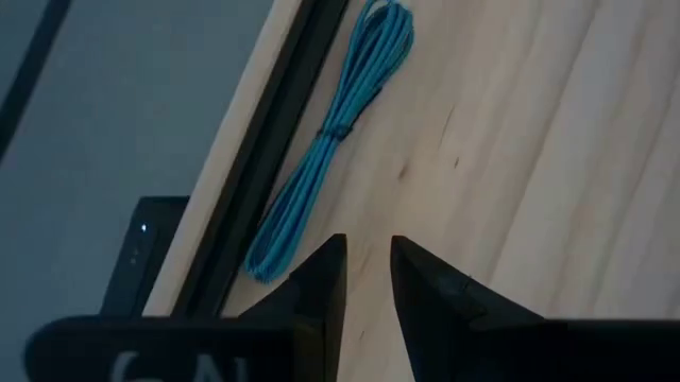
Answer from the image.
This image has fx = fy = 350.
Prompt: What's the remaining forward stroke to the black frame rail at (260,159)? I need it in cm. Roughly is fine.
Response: 7 centimetres

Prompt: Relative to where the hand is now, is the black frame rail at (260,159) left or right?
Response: Left

